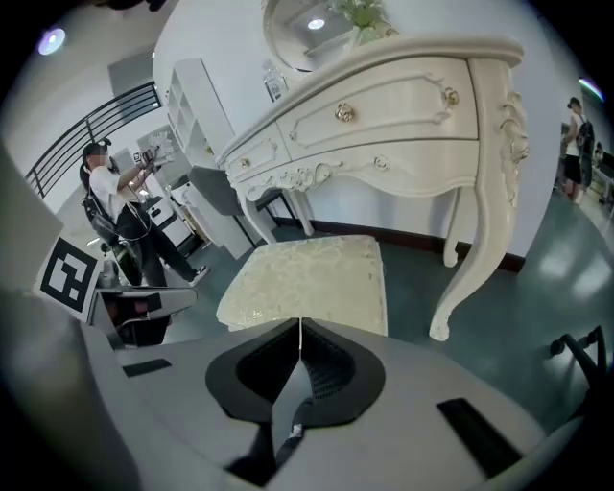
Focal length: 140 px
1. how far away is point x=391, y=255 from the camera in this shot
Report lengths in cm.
77.4 cm
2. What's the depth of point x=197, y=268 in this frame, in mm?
1515 mm
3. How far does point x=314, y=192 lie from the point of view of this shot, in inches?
37.3 in
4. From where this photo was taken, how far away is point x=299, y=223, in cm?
128.2 cm
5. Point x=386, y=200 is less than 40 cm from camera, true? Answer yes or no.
no
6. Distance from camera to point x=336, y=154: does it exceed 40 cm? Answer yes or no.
no
